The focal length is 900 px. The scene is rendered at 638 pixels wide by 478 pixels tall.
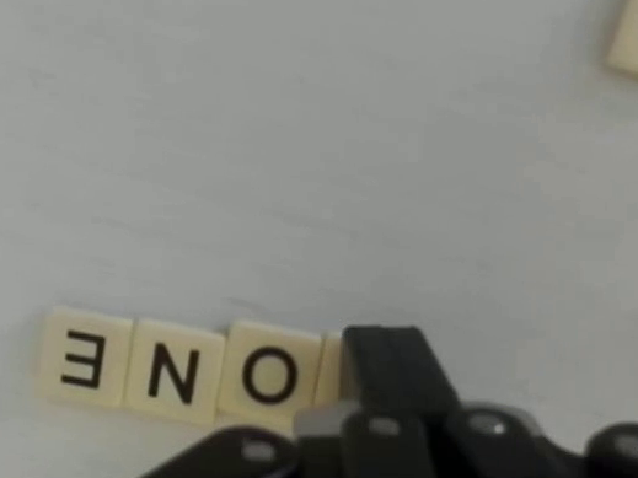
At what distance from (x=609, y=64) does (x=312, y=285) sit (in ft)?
0.223

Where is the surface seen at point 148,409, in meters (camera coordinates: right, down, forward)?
(-0.036, 0.036, 0.184)

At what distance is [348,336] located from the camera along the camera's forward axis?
0.165 metres

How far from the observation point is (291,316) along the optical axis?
0.593 ft

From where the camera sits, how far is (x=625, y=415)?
0.180m

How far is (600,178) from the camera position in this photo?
17.5cm

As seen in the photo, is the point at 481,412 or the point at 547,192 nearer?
the point at 481,412

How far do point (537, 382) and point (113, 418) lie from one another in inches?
3.39

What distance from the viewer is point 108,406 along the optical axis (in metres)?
0.184

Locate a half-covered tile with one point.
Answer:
[331, 369]

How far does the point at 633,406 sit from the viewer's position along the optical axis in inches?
7.07

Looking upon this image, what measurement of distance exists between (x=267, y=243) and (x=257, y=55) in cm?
3.7

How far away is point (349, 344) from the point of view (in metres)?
0.163

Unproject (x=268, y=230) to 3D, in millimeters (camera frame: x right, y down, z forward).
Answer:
(-10, -2, 179)

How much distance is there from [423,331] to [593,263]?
34mm

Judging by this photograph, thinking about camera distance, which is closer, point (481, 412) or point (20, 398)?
point (481, 412)

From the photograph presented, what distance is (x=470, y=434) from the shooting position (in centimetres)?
12.8
